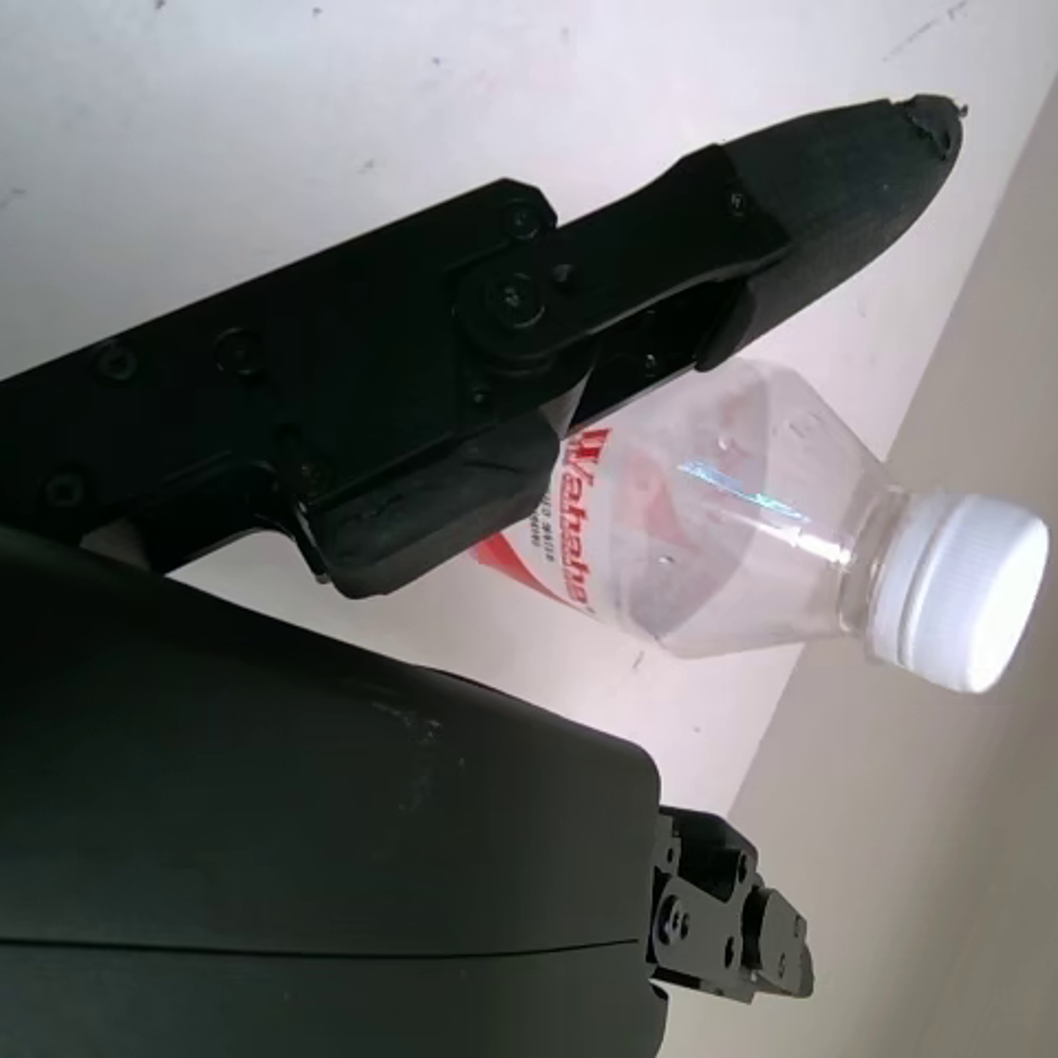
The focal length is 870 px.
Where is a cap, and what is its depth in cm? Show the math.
Pixel: (964, 563)
Edges: (926, 678), (987, 496)
Size in pixels = √((987 − 926)² + (678 − 496)²) = 192 px
Physical size ≈ 3.2 cm
Distance = focal length × physical size ÷ size in pixels = 870 × 3.2 ÷ 192 = 14.5 cm
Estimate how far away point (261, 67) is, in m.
0.196
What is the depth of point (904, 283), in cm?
53.2
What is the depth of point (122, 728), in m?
0.053
